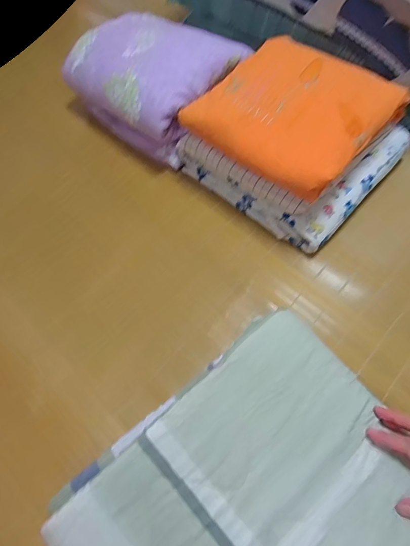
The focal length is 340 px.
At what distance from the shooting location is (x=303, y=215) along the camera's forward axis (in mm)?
608

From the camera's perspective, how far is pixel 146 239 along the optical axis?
2.260ft

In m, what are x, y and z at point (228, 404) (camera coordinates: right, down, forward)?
(0.028, 0.160, 0.419)

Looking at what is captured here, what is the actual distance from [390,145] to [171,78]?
455 millimetres

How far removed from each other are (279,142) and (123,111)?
353mm

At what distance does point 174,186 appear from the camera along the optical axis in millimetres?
752

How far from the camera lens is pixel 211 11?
90.3 cm

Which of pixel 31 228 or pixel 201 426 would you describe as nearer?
pixel 201 426

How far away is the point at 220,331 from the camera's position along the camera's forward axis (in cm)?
60.3

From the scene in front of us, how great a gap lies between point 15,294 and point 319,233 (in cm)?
58.3

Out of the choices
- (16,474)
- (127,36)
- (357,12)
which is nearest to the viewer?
(16,474)

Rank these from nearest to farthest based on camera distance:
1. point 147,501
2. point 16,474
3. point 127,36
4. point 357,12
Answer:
1. point 147,501
2. point 16,474
3. point 357,12
4. point 127,36

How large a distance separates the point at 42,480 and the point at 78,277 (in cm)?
33.3

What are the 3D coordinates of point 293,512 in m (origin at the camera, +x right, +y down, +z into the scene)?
(0.098, 0.266, 0.381)

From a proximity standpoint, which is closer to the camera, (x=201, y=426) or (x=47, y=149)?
(x=201, y=426)

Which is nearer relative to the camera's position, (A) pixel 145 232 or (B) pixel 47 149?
(A) pixel 145 232

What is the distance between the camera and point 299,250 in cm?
65.9

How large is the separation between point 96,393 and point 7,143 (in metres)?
0.666

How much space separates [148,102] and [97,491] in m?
0.641

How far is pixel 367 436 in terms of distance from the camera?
428 millimetres

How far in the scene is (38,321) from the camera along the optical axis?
63.6 cm

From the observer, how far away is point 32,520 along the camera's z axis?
0.487 m

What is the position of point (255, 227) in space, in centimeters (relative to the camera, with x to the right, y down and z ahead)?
(10.1, -9.0, 68.0)
